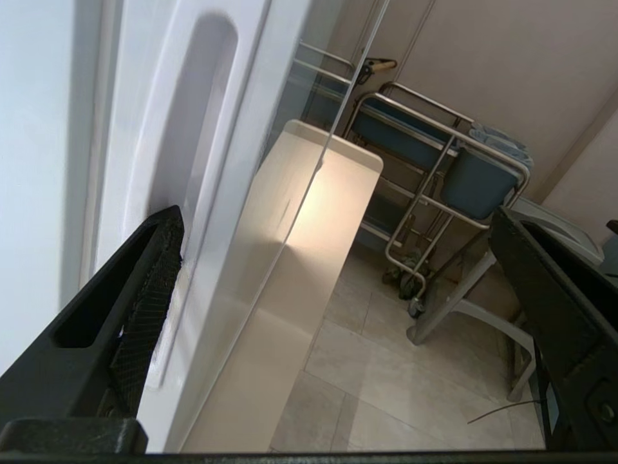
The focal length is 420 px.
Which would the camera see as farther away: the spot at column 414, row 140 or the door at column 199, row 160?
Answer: The spot at column 414, row 140
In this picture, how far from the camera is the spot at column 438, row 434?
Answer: 1.788 meters
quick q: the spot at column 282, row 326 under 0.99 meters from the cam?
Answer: Yes
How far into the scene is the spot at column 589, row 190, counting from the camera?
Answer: 2.137 meters
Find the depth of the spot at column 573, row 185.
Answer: 2.172 meters
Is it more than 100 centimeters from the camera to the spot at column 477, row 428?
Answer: Yes
